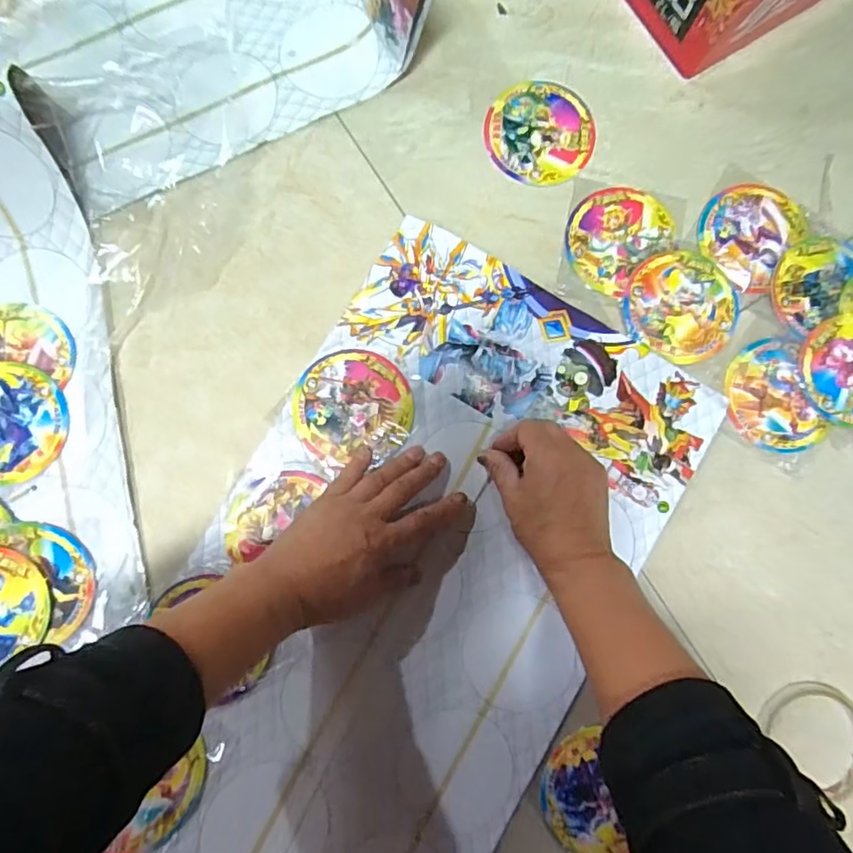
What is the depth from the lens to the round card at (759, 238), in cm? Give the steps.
Edge pixels: (783, 193), (727, 278)
Physical size across the line of sight ≈ 8.8 cm
Apparent size = √((783 − 727)² + (278 − 193)²) = 102 px
Focal length ≈ 570 px
Distance = focal length × physical size ÷ apparent size = 570 × 8.8 ÷ 102 = 49.2 cm
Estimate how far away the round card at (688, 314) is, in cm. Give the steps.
Edge pixels: (621, 307), (739, 307)
Physical size across the line of sight ≈ 10.0 cm
Apparent size = 739 − 621 = 118 px
Distance = focal length × physical size ÷ apparent size = 570 × 10.0 ÷ 118 = 48.3 cm
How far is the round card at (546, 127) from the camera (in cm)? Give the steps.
Edge pixels: (482, 133), (596, 133)
Physical size across the line of sight ≈ 10.1 cm
Apparent size = 596 − 482 = 114 px
Distance = focal length × physical size ÷ apparent size = 570 × 10.1 ÷ 114 = 50.5 cm
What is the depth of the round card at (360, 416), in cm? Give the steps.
Edge pixels: (291, 410), (415, 411)
Physical size across the line of sight ≈ 10.2 cm
Apparent size = √((415 − 291)² + (411 − 410)²) = 124 px
Distance = focal length × physical size ÷ apparent size = 570 × 10.2 ÷ 124 = 46.9 cm
